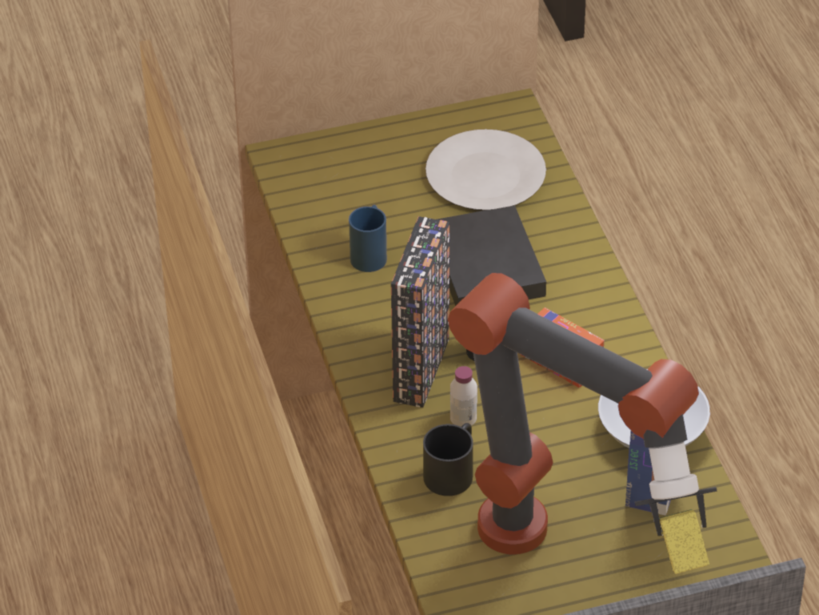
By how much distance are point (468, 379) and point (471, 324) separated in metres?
0.461

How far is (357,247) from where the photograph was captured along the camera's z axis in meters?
5.033

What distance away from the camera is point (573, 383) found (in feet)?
15.940

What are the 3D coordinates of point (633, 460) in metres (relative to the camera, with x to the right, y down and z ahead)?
(0.374, 0.254, 4.571)

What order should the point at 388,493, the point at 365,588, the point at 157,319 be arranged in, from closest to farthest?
the point at 388,493
the point at 365,588
the point at 157,319

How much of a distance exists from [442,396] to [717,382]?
120.0cm

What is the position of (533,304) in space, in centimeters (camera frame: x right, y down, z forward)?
(22.7, -0.5, 500.7)

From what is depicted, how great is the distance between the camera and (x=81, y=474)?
18.729ft

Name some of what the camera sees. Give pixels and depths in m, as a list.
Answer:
- bottle [463, 397]: 4.738 m
- box [491, 252]: 5.048 m

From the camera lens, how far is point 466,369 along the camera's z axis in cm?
473.2

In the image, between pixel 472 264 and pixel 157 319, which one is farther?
pixel 157 319

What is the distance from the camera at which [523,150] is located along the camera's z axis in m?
5.288

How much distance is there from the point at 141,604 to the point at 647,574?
51.52 inches

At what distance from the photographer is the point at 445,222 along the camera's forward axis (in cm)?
473.8

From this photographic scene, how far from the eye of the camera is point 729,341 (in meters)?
5.968

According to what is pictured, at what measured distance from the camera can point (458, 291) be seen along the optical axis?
195.87 inches

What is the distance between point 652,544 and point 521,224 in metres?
0.773

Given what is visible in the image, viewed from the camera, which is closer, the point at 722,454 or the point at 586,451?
the point at 586,451
